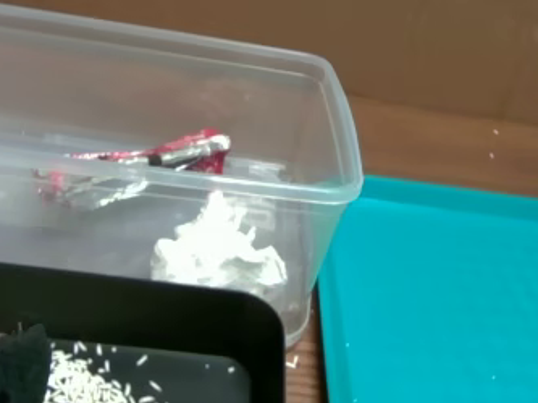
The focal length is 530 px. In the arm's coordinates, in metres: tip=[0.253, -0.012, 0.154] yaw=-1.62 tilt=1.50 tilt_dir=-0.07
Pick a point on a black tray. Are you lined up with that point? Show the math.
Black tray: pixel (205, 332)
Spot straight below the gripper: below the image
Gap right in the image: about -0.019 m
Gap up in the image: about 0.126 m
Image right, in the arm's axes = (cos(yaw), sin(yaw)) = (cos(-1.62), sin(-1.62)) = (-0.049, -0.999)
Image up, in the arm's axes = (-sin(yaw), cos(yaw)) = (0.999, -0.049)
Move = gap right * image right + gap up * image up = -0.019 * (-0.049, -0.999) + 0.126 * (0.999, -0.049) = (0.127, 0.013) m
Target = tip + move = (0.253, -0.012) + (0.127, 0.013) = (0.380, 0.001) m
Distance to move = sqrt(0.127^2 + 0.013^2) = 0.128 m
Lined up (within 0.02 m)? 0.128 >= 0.02, so no
